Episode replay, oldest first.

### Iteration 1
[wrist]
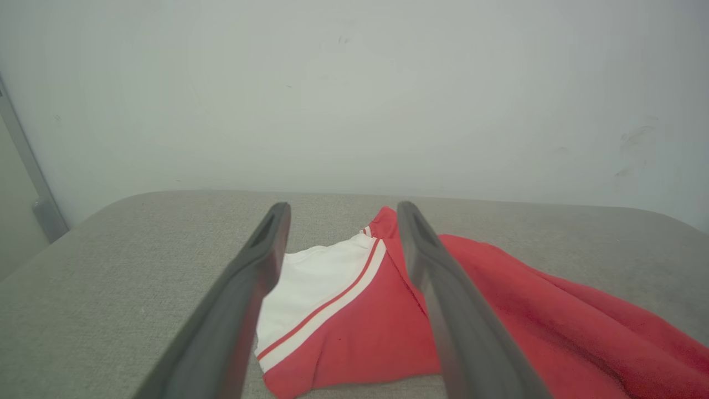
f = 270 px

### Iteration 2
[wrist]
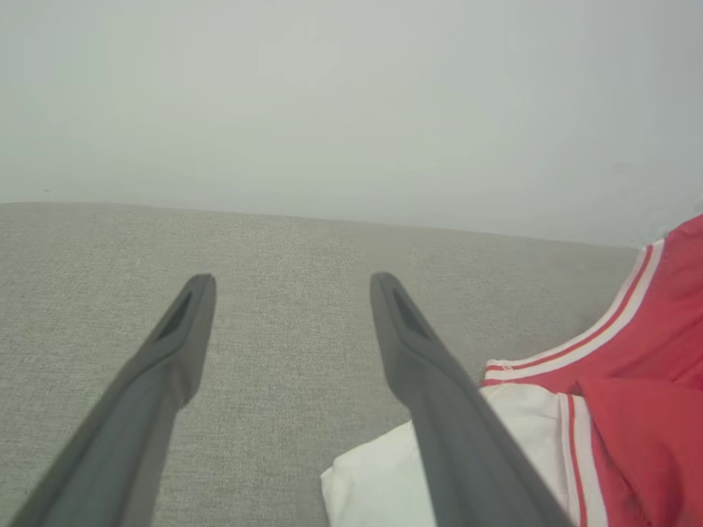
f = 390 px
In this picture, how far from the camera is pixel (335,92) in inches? ~21.2 inches
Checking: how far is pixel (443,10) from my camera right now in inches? ~19.9 inches
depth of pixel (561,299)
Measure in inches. ~15.0 inches
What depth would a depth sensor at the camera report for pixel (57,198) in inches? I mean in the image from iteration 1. ~25.0 inches
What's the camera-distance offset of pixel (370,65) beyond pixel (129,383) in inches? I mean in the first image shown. ~13.5 inches
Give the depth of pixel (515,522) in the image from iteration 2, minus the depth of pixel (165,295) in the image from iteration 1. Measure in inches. -8.2 inches
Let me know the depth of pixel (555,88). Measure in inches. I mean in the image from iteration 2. ~23.0 inches
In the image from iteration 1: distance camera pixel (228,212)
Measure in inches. ~16.0 inches
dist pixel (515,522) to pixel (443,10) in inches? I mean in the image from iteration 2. ~23.0 inches
